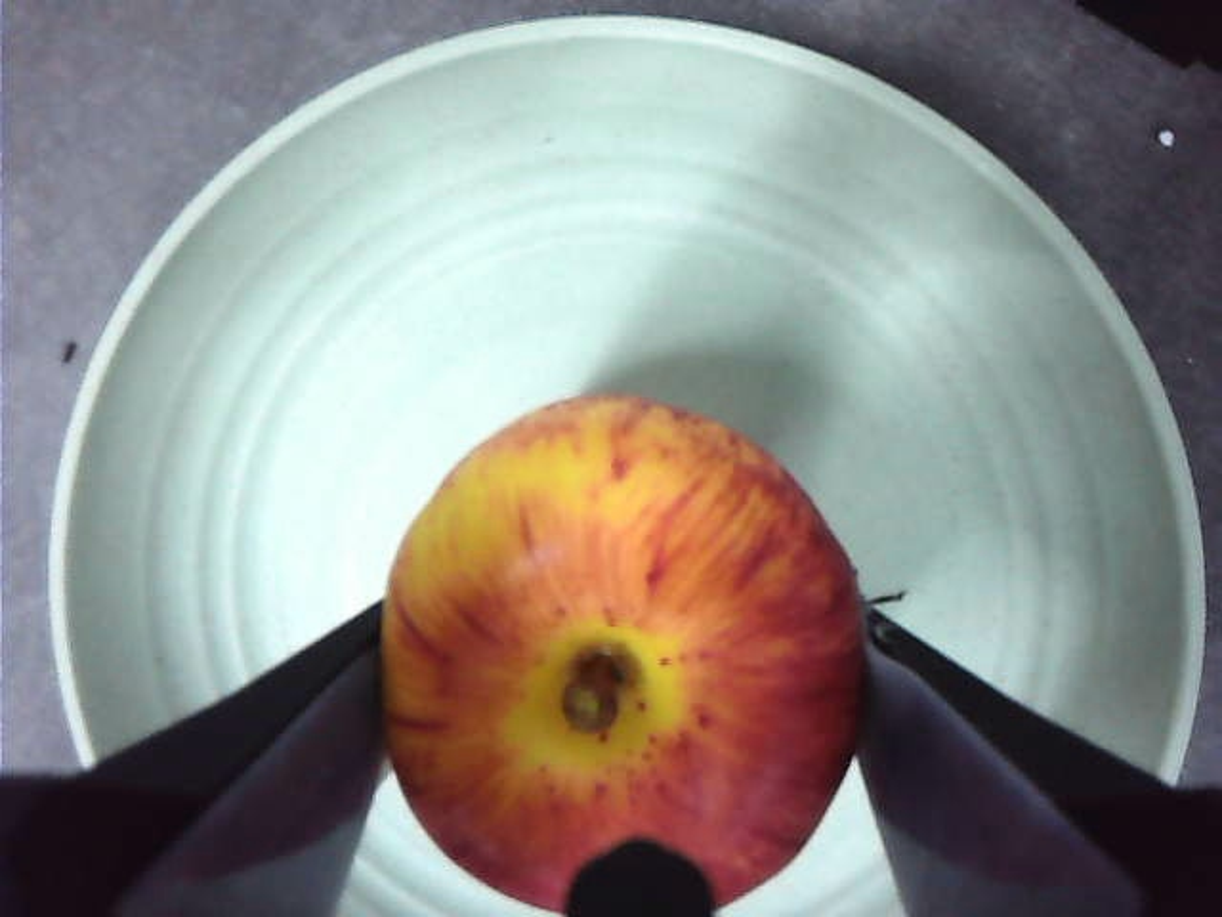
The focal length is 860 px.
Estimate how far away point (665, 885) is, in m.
0.068
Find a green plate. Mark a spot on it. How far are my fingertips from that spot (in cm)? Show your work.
Where the fingertips would meet: at (625, 622), depth: about 13.4 cm
Green plate: at (287, 383), depth: about 16.7 cm
Forward = object depth - fingertip depth = 16.7 - 13.4 = 3.3 cm
Right of the fingertips: about -6.5 cm
Down from the fingertips: about -4.0 cm
Straight-line distance = sqrt(forward^2 + right^2 + down^2) = sqrt(3.3^2 + (-6.5)^2 + (-4.0)^2) = 8.3 cm
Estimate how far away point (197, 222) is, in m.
0.149
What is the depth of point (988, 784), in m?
0.092
